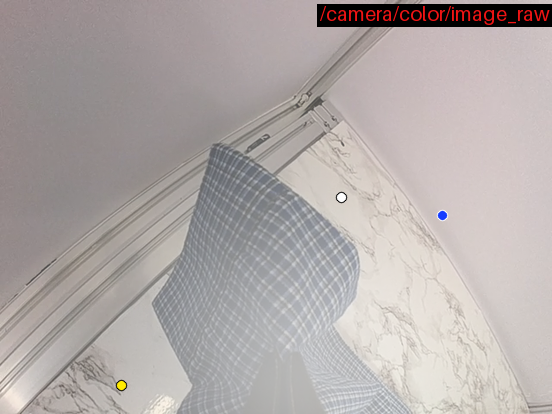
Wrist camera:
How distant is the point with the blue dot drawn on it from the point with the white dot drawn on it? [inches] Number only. 9.6
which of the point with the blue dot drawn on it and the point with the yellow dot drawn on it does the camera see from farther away point with the blue dot drawn on it
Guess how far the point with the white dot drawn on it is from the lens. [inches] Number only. 15.2
